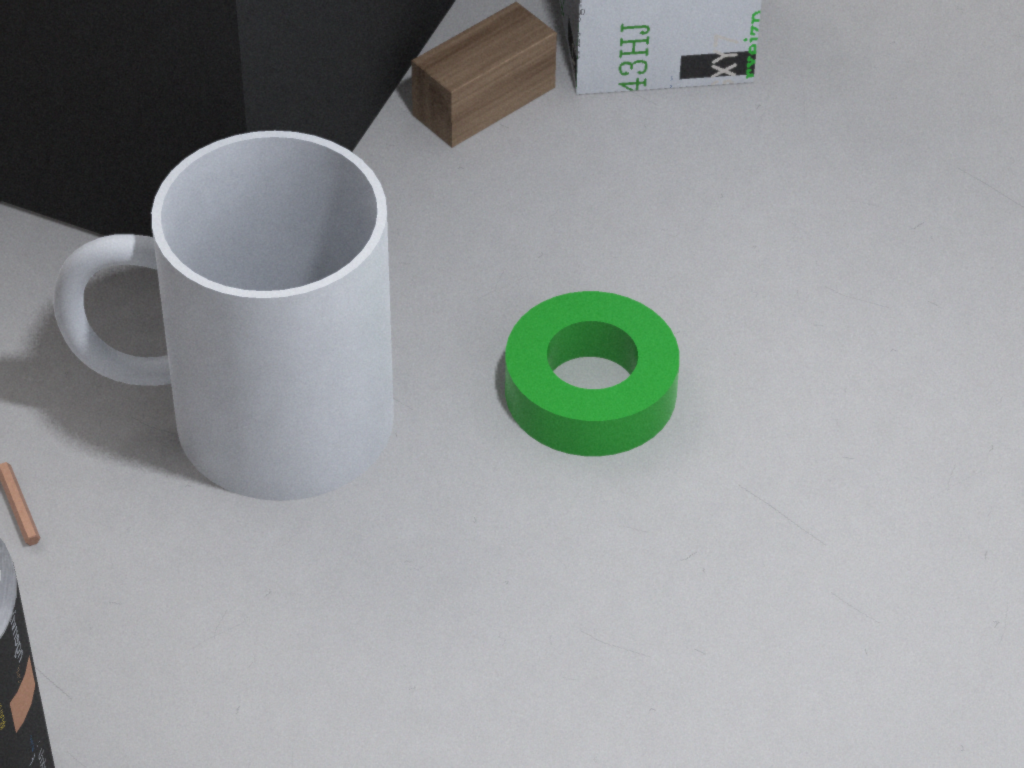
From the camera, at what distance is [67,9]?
0.963 metres

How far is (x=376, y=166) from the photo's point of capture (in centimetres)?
107.4

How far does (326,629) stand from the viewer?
3.052 feet

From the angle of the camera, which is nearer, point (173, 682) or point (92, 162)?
point (173, 682)

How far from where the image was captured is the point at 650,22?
107.6cm

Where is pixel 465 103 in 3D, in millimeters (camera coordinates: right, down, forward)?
(-18, -106, 1069)

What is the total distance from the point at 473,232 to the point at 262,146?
0.132 m

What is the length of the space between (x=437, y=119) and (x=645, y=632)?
0.245m

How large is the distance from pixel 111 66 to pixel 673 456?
9.30 inches

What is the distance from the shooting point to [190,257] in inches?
37.66

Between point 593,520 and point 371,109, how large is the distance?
209mm

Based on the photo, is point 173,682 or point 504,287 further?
point 504,287

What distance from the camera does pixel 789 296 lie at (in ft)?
3.383

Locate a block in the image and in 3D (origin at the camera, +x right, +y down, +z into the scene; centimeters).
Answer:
(483,74), at (-1.1, -11.7, 106.5)

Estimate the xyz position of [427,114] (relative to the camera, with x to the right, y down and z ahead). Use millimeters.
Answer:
(-32, -103, 1082)

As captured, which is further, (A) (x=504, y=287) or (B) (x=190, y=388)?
(A) (x=504, y=287)

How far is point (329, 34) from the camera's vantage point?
1.014 meters

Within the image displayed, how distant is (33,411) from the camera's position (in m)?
0.991
